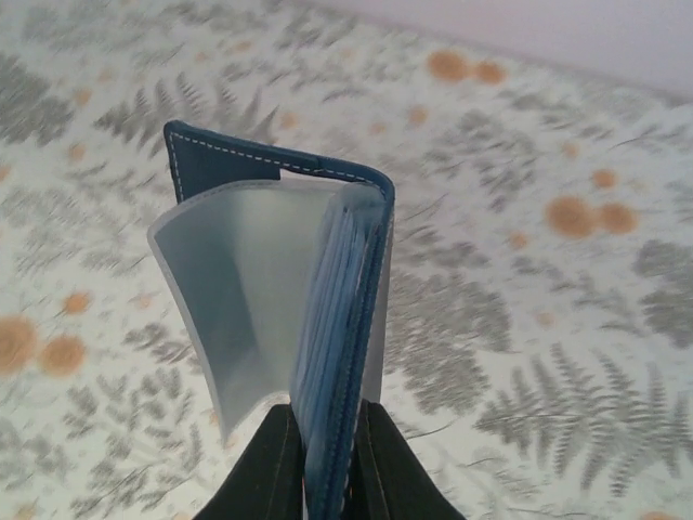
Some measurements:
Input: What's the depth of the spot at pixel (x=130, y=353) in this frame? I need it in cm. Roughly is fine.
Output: The distance from the camera to the spot at pixel (x=130, y=353) is 32 cm.
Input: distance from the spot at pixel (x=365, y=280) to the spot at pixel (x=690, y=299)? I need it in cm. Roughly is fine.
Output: The straight-line distance between the spot at pixel (x=365, y=280) and the spot at pixel (x=690, y=299) is 39 cm.
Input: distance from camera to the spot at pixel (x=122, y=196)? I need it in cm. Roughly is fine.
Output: Along the camera's viewing axis, the spot at pixel (x=122, y=196) is 36 cm out.
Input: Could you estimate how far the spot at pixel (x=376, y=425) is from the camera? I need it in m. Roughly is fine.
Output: In camera coordinates, the spot at pixel (x=376, y=425) has a depth of 0.08 m.
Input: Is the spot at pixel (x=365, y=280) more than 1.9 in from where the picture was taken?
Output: Yes.
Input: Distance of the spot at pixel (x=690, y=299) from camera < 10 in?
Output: No.
